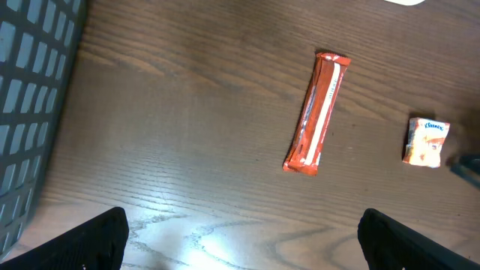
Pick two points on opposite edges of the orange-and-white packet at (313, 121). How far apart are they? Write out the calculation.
True size ≈ 17.7 cm
Opposite edges: (299, 171), (334, 54)
Apparent size = sqrt((334 - 299)^2 + (171 - 54)^2) = 122 px
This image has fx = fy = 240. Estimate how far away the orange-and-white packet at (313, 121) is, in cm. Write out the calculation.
Distance = focal length * true size / apparent size = 240 * 17.7 / 122 = 34.8 cm
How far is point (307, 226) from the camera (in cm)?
37.4
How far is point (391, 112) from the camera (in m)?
0.393
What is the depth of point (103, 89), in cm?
30.7
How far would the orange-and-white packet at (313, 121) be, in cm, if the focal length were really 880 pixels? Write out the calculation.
Distance = focal length * true size / apparent size = 880 * 17.7 / 122 = 127.7 cm
